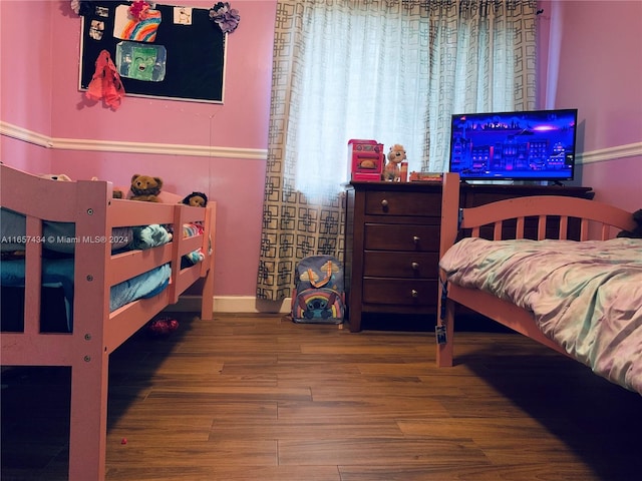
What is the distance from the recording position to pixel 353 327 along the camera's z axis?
2355 mm

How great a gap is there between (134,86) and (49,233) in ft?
6.37

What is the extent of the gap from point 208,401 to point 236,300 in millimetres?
1327

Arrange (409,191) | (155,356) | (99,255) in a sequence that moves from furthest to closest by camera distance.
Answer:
(409,191) > (155,356) > (99,255)

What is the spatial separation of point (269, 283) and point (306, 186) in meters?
0.61

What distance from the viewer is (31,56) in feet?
7.58

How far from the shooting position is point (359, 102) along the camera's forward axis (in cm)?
270

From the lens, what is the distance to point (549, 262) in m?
1.16

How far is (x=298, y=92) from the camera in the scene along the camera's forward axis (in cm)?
263

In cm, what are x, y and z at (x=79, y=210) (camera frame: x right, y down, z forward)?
(-48, -6, 90)

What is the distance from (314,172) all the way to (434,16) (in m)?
1.18

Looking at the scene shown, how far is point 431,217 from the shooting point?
2346 mm

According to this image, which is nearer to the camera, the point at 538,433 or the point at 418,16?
the point at 538,433

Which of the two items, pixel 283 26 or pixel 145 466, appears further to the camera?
pixel 283 26

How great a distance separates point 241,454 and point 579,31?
2.77 m

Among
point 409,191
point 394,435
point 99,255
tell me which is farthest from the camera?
point 409,191

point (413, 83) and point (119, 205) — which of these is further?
point (413, 83)

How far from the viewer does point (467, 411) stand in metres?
1.40

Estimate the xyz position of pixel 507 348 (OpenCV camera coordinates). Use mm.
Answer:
(882, 511, 2150)

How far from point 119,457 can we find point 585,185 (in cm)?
252

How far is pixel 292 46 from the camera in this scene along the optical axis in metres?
2.61

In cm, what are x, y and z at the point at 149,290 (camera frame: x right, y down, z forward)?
(-48, 14, 127)

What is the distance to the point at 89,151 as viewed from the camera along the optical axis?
2570 millimetres
